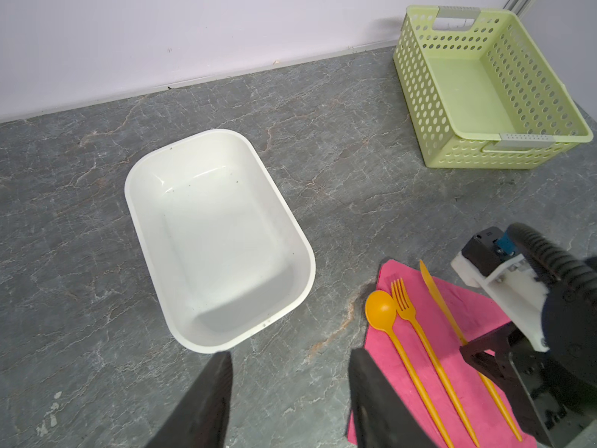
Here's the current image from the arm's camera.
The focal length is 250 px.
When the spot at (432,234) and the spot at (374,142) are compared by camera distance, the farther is the spot at (374,142).
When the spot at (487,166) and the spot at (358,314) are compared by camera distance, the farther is the spot at (487,166).
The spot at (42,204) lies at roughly 34.5 cm from the camera.
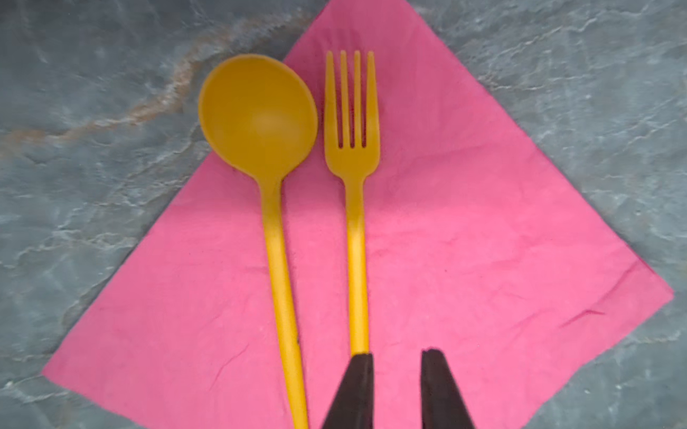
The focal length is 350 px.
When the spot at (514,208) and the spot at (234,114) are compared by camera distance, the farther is the spot at (514,208).
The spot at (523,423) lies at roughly 19.0 cm from the camera.
